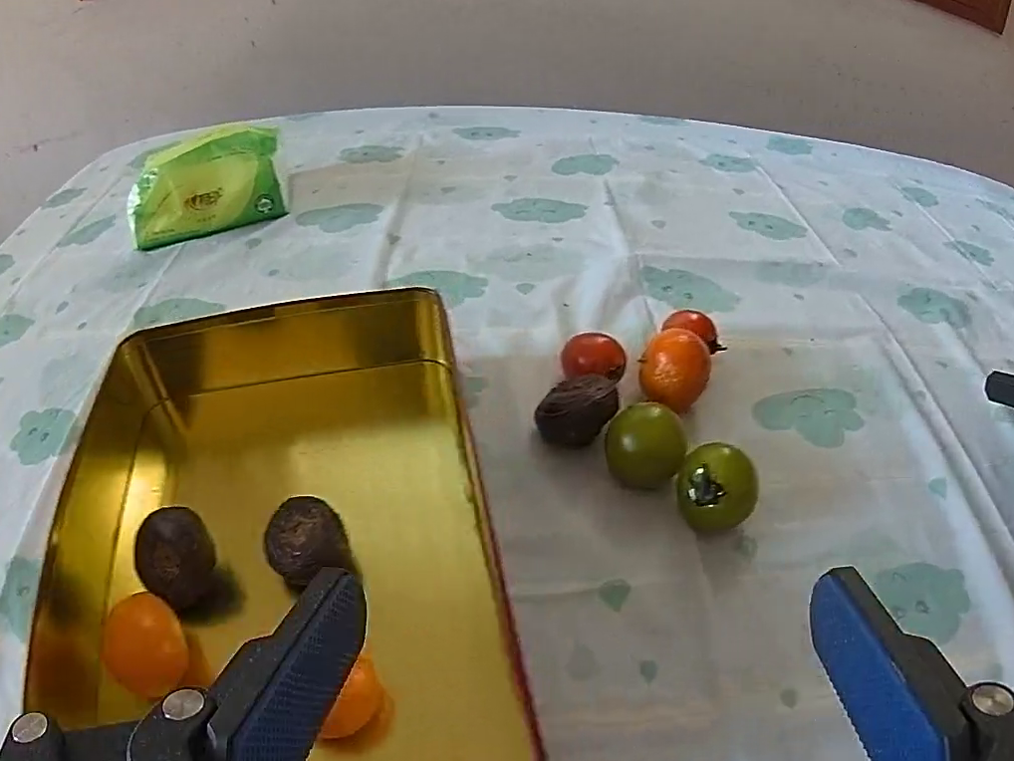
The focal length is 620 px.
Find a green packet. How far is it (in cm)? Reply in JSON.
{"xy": [214, 180], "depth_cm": 38.9}
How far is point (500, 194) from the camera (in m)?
0.48
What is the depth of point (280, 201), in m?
0.42
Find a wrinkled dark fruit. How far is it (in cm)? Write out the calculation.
Pixel: (580, 405)
Opposite edges: (550, 443), (602, 376)
Apparent size = √((602 - 550)² + (443 - 376)²) = 85 px
Real size ≈ 3.9 cm
Distance = focal length × real size / apparent size = 620 × 3.9 / 85 = 28.4 cm
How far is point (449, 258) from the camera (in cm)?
40.0
